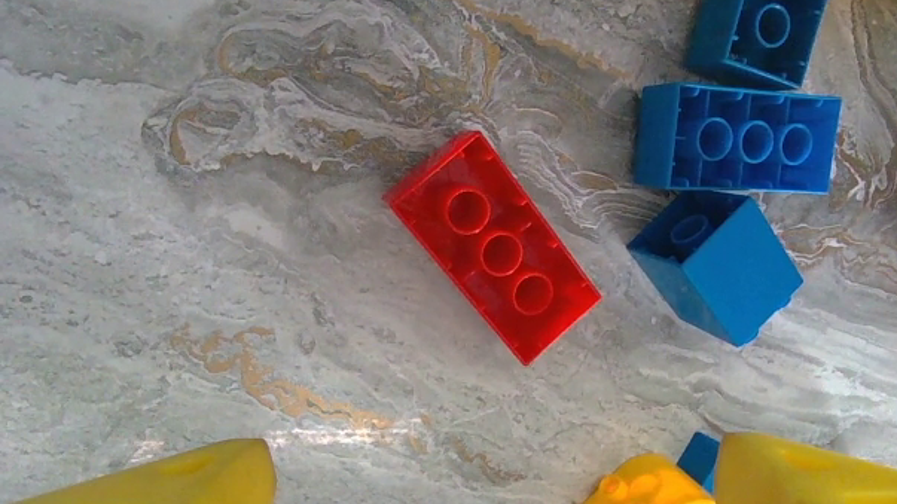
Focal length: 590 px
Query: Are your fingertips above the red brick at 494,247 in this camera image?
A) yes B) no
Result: B)
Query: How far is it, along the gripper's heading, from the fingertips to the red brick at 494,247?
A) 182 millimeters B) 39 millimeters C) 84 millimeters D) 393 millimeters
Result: C)
